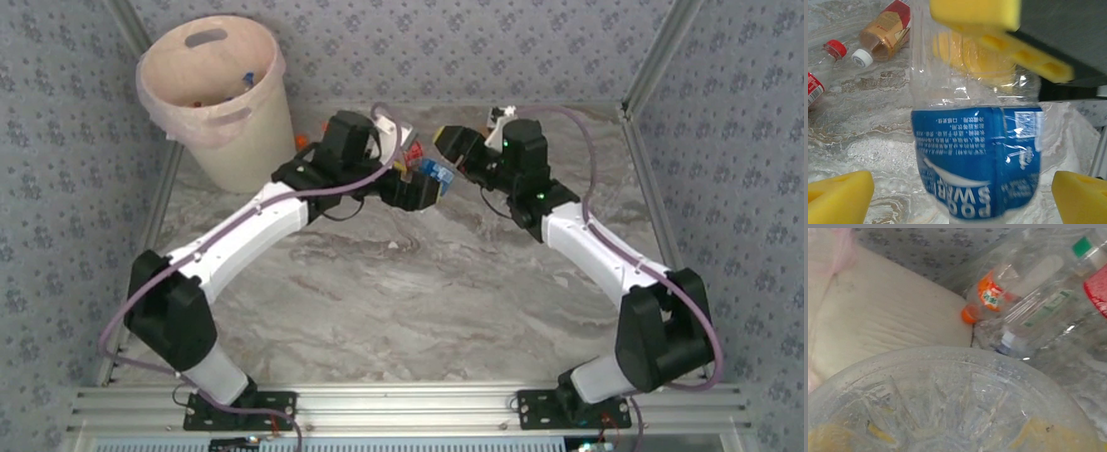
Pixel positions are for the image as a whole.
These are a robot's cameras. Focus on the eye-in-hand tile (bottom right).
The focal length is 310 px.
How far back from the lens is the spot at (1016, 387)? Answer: about 10.0 cm
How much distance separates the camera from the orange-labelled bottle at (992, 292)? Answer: about 45.2 cm
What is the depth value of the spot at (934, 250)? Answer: about 65.0 cm
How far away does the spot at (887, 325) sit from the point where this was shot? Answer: about 44.9 cm
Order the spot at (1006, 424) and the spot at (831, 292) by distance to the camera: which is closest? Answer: the spot at (1006, 424)
